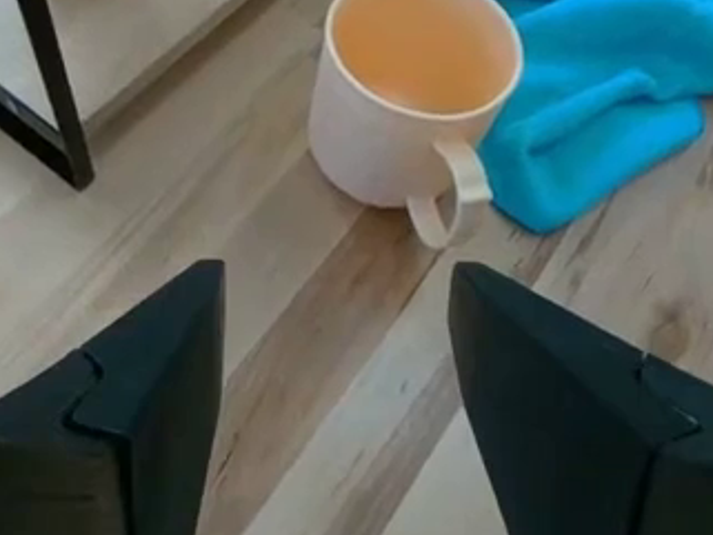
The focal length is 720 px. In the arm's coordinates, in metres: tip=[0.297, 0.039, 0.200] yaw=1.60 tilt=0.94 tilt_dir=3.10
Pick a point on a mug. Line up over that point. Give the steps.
Mug: at (414, 81)
Where the gripper would land: (261, 517)
Gap right in the picture: about 0.075 m
Gap up in the picture: about 0.203 m
Picture right, in the arm's axes = (cos(yaw), sin(yaw)) = (cos(1.60), sin(1.60)) = (-0.029, 1.000)
Picture up, in the arm's axes = (-sin(yaw), cos(yaw)) = (-1.000, -0.029)
Move = gap right * picture right + gap up * picture up = 0.075 * (-0.029, 1.000) + 0.203 * (-1.000, -0.029) = (-0.205, 0.069) m
Target = tip + move = (0.297, 0.039) + (-0.205, 0.069) = (0.092, 0.108) m
Length of the move = sqrt((-0.205)^2 + 0.069^2) = 0.216 m
Lined up to begin with (within 0.02 m)? 0.216 >= 0.02, so no
